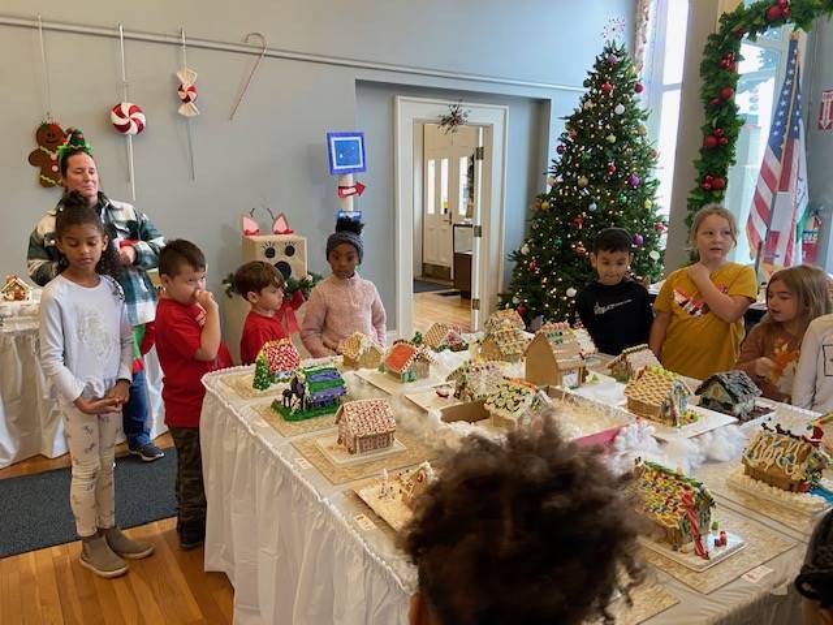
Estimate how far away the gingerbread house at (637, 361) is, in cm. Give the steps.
Edges: (609, 374), (654, 355)
Physical size ≈ 16.4 cm
Size in pixels = sqrt((654 - 609)^2 + (374 - 355)^2) = 49 px
Focal length ≈ 590 px
Depth = focal length * physical size / size in pixels = 590 * 16.4 / 49 = 197.5 cm
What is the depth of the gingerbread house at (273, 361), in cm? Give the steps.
Edges: (267, 342), (267, 389)
Physical size ≈ 16.1 cm
Size in pixels = 389 - 342 = 47 px
Depth = focal length * physical size / size in pixels = 590 * 16.1 / 47 = 202.1 cm
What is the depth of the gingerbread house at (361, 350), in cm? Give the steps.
Edges: (339, 350), (383, 350)
Physical size ≈ 16.1 cm
Size in pixels = 383 - 339 = 44 px
Depth = focal length * physical size / size in pixels = 590 * 16.1 / 44 = 215.9 cm
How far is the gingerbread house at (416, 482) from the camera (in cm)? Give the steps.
Edges: (430, 463), (403, 502)
Physical size ≈ 9.7 cm
Size in pixels = sqrt((430 - 403)^2 + (502 - 463)^2) = 47 px
Depth = focal length * physical size / size in pixels = 590 * 9.7 / 47 = 121.8 cm
